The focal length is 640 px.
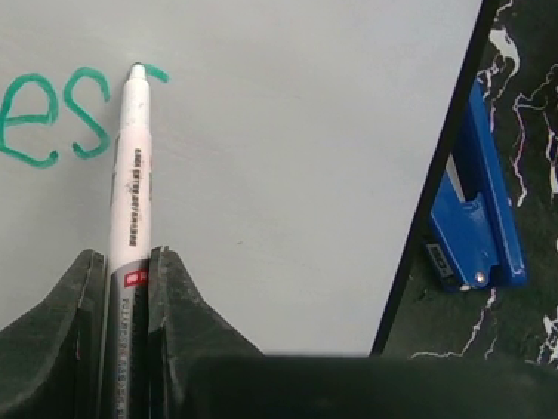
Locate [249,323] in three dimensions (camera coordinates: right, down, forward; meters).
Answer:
(-0.014, 0.048, 0.276)

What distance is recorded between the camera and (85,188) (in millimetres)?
209

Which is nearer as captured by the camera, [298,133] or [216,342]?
[216,342]

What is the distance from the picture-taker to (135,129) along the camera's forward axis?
0.166m

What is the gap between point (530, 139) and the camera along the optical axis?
16.61 inches

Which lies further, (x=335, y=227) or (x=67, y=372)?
(x=335, y=227)

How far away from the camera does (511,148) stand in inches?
16.37

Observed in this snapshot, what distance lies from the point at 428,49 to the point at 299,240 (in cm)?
8.3

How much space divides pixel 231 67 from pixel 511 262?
0.719ft

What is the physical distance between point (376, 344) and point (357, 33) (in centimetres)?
15.7

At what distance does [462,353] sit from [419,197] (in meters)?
0.150

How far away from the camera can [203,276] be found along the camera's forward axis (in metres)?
0.250

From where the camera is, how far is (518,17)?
44.5 cm

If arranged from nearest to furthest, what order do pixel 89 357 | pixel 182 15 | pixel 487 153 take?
pixel 89 357, pixel 182 15, pixel 487 153

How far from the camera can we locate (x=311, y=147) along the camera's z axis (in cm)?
22.6

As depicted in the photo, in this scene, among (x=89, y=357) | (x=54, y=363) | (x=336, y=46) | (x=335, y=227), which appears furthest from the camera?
(x=335, y=227)

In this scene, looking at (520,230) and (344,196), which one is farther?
(520,230)

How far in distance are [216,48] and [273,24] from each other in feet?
0.060

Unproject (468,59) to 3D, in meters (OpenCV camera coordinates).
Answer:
(0.060, -0.049, 0.222)

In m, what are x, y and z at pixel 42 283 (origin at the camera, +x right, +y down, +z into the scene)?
(-0.088, 0.028, 0.228)

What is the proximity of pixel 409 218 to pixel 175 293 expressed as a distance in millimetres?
161

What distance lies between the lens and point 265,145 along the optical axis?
22.0 centimetres

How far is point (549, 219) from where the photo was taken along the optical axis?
41.1 centimetres
